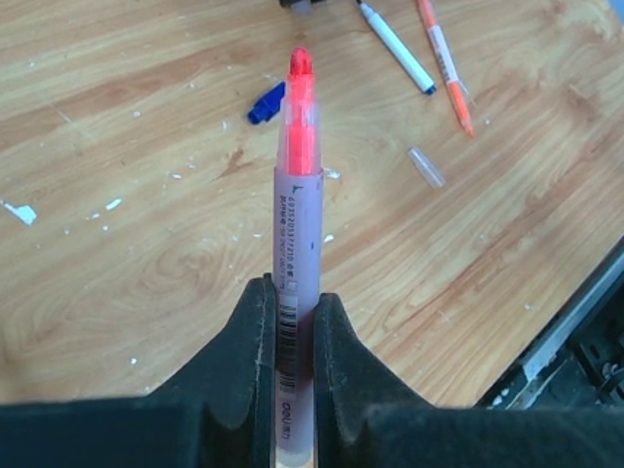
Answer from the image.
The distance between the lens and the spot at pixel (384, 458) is 3 centimeters.
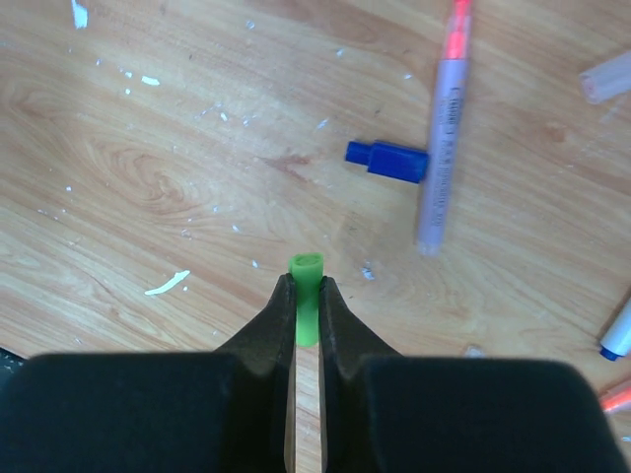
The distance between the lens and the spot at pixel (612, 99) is 15 centimeters.
